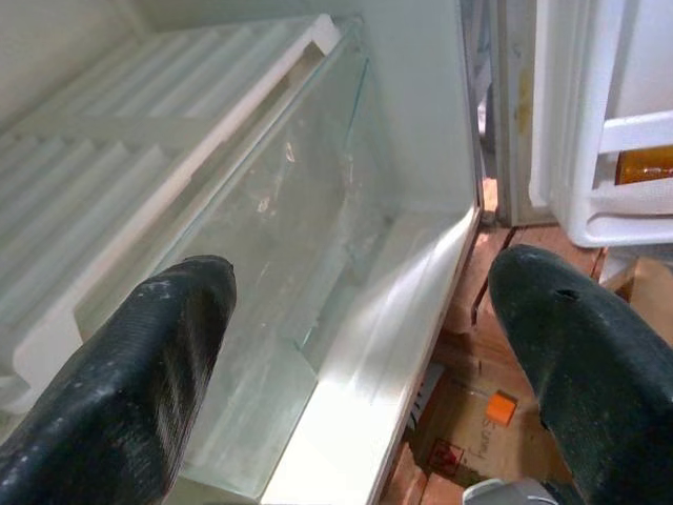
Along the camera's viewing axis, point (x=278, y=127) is 29.4 centimetres out.
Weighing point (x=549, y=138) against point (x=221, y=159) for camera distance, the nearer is point (x=221, y=159).
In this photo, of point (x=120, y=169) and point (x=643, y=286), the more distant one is point (x=643, y=286).
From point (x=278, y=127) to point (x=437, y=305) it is 22.8 centimetres.
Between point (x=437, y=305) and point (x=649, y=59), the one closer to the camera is point (x=649, y=59).
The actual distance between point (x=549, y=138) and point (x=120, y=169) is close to 34.1 centimetres.
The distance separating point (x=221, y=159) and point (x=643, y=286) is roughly 54.6 centimetres.
